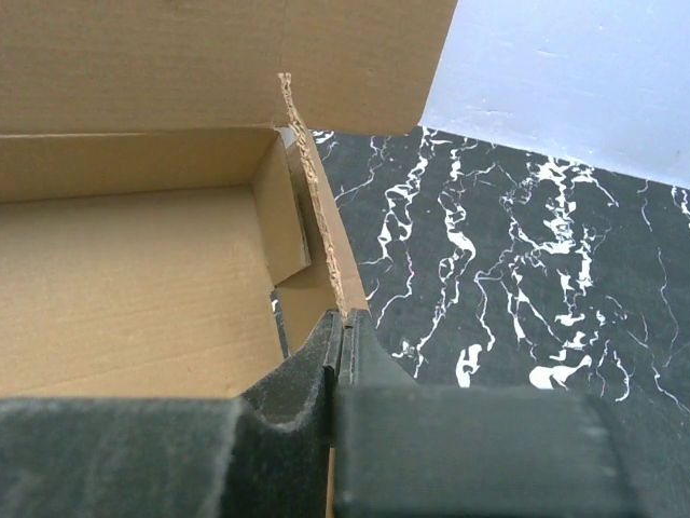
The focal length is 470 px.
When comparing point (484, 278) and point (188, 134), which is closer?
point (188, 134)

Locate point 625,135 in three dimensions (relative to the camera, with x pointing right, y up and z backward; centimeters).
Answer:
(28.2, 12.4, -45.2)

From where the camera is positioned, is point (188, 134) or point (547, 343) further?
point (547, 343)

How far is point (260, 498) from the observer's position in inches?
1.70

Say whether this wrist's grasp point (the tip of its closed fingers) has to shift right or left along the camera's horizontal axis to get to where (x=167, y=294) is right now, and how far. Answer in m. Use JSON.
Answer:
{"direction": "left", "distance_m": 0.081}

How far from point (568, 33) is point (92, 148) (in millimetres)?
419

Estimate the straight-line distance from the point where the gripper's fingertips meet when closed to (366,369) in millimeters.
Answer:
57

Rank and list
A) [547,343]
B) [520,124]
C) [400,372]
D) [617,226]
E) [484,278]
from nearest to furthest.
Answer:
[400,372] → [547,343] → [484,278] → [617,226] → [520,124]

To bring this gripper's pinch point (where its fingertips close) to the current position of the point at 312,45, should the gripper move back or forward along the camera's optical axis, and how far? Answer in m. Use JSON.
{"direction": "forward", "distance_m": 0.019}

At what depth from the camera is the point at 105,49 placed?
0.156 m

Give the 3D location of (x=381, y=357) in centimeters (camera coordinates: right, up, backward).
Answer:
(0.8, -2.1, -9.9)

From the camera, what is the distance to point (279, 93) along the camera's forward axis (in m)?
0.181

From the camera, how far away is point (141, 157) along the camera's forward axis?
0.193 meters

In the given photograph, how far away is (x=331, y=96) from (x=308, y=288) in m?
0.079

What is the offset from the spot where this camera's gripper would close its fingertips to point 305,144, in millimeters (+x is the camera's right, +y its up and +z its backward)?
(-15, 64, -37)

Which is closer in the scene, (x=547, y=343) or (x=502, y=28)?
(x=547, y=343)

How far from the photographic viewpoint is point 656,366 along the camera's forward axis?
298mm

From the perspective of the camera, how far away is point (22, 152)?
173 millimetres

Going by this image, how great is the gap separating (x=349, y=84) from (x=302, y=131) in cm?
2.5

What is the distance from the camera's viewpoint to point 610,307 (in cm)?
33.4

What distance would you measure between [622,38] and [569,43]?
0.044m

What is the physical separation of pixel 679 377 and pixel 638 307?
6.0 centimetres

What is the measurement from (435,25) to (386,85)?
0.088ft

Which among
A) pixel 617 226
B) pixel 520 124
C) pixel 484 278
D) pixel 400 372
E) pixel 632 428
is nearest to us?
pixel 400 372

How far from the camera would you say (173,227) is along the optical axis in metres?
0.222

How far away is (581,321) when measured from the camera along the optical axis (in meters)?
0.324

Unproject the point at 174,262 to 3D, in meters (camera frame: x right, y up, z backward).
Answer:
(-0.079, -0.002, -0.221)
